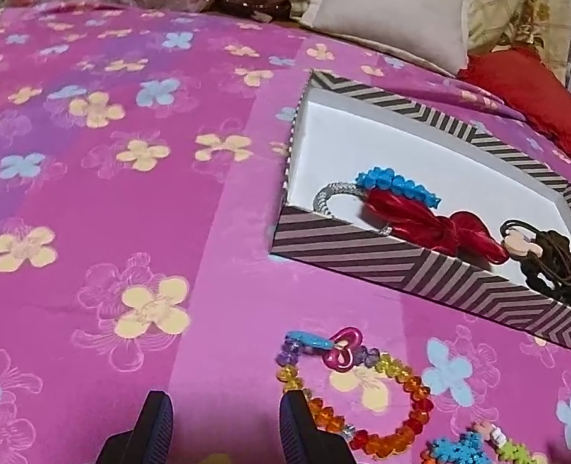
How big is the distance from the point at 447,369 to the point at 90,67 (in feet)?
1.461

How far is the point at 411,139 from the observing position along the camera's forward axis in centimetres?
37.5

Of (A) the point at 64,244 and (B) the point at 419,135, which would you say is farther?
(B) the point at 419,135

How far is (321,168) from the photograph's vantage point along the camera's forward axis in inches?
11.56

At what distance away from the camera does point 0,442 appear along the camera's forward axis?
0.110m

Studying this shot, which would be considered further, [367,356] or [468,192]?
[468,192]

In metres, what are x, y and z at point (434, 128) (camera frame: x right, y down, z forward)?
(0.157, -0.112, 0.375)

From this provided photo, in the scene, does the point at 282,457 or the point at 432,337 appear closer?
the point at 282,457

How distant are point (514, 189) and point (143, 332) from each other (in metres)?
0.395

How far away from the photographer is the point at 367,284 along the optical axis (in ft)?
0.724

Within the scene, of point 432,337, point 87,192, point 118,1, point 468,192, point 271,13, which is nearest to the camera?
point 432,337

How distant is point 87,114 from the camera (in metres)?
0.290

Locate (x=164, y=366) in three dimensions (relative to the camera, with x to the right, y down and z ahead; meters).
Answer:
(-0.053, 0.059, 0.157)

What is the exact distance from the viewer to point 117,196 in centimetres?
22.9

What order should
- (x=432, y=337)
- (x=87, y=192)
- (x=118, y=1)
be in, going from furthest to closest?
(x=118, y=1)
(x=87, y=192)
(x=432, y=337)

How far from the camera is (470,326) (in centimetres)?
21.8

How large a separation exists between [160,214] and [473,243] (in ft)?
0.672

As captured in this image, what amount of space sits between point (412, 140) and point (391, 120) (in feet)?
0.095

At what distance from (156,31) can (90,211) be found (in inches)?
16.32

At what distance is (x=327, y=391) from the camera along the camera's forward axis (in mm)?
166

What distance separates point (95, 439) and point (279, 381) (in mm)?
85

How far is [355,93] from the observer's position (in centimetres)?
36.8

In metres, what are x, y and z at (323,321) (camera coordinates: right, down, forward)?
(0.020, 0.045, 0.195)
